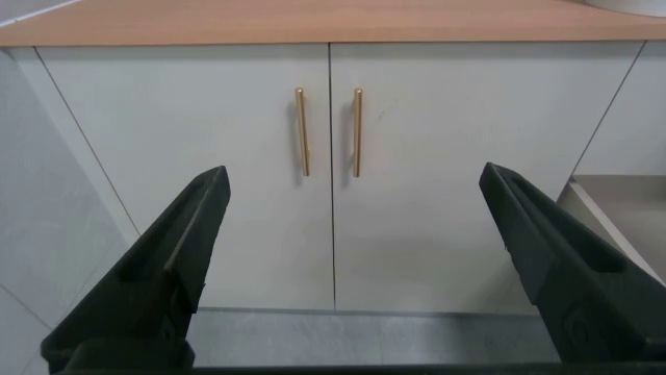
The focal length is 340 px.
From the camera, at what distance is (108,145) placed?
562mm

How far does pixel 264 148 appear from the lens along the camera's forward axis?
1.836ft

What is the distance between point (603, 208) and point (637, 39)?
33.2 cm

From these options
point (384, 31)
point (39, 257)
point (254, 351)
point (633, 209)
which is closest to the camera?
point (384, 31)

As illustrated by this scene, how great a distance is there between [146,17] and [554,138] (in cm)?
64.9

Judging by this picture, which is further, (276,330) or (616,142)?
(276,330)

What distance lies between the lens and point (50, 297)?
536mm

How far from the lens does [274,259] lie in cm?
75.0

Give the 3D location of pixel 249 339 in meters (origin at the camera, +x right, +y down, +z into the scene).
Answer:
(-0.240, 0.409, 0.925)

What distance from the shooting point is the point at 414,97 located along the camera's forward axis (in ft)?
1.627

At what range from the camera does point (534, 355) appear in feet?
2.891

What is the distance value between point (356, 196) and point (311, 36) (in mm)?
291

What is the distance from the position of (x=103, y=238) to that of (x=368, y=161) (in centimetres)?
53.4

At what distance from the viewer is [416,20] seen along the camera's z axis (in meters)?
0.450

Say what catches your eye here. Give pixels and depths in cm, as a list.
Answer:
- cupboard doors [338,178]: 59.9 cm

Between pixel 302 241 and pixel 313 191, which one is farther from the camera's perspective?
pixel 302 241

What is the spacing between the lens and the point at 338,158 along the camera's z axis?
572 millimetres

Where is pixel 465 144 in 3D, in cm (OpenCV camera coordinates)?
(20.8, -7.4, 54.7)
